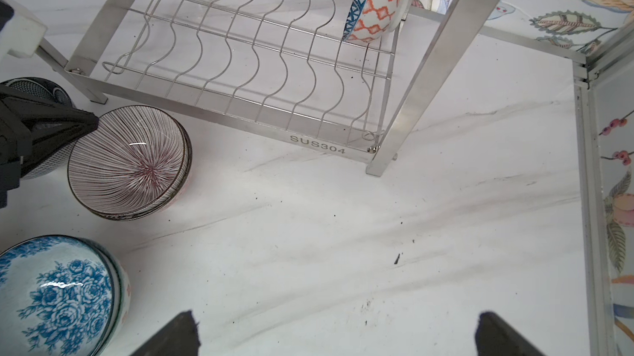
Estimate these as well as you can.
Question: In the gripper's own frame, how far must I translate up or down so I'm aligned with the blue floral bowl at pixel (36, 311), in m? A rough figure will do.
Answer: down by 0.15 metres

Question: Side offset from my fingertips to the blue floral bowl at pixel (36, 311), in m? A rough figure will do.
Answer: left by 0.28 metres

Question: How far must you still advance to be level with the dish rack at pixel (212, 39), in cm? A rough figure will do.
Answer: 40 centimetres

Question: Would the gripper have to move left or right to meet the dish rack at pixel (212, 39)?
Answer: left

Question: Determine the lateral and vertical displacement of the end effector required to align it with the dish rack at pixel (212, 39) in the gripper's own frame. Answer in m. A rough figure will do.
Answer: left by 0.18 metres / up by 0.05 metres

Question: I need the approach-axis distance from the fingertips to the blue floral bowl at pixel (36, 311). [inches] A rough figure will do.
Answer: 5 inches

